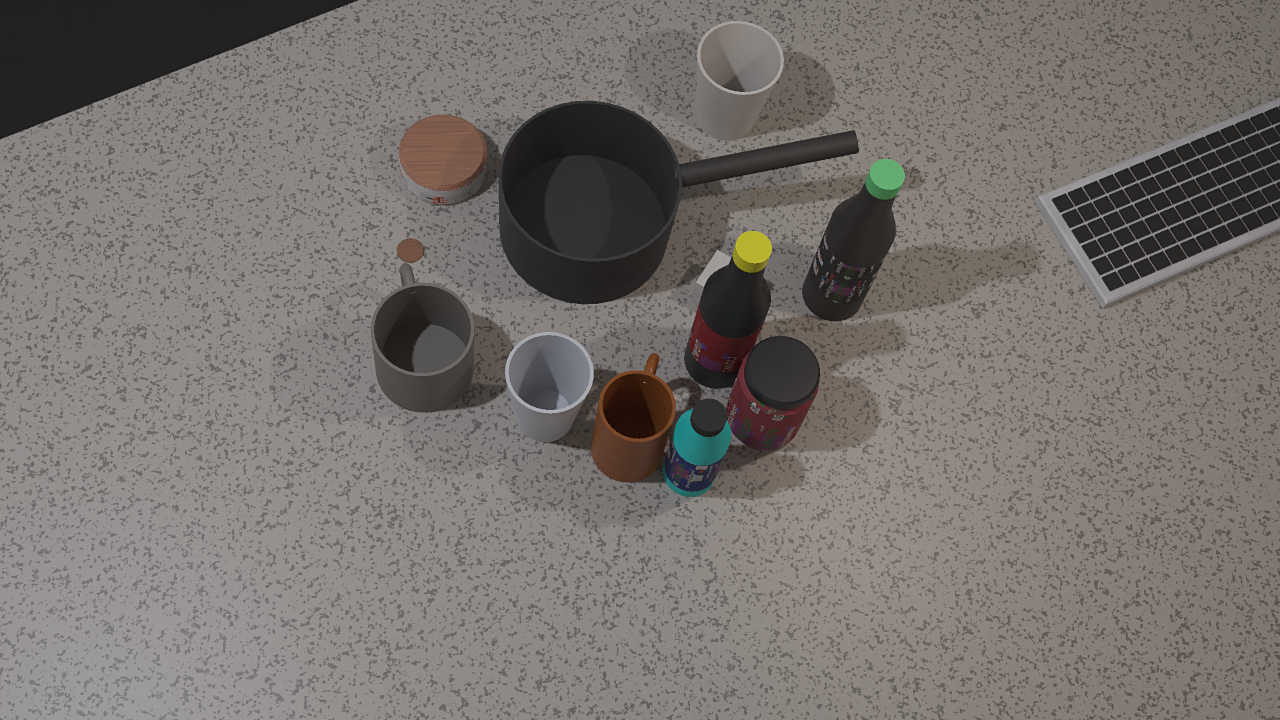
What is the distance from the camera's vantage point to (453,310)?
59.08 inches

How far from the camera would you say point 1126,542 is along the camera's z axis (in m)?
1.531

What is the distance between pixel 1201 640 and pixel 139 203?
106.8 cm

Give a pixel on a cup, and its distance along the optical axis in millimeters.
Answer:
(548, 384), 1525 millimeters

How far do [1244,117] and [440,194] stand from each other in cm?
83.6

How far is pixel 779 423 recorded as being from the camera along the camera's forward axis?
1466mm

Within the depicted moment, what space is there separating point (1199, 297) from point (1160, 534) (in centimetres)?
25.8

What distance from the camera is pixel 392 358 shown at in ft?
5.022

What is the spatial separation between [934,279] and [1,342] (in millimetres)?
881

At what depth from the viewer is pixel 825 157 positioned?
1.538m

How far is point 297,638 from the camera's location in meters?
1.423

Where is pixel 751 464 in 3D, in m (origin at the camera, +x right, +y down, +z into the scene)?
(0.103, 0.097, 1.527)

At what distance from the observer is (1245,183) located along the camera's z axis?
168.2 centimetres

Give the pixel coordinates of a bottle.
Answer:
(697, 448)

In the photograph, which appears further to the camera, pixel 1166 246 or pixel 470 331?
pixel 1166 246

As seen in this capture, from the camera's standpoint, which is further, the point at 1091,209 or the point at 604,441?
the point at 1091,209

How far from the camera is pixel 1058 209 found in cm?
165.0

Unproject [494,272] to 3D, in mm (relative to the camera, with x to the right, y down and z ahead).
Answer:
(-139, -84, 1580)

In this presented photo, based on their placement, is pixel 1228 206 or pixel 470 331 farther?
pixel 1228 206
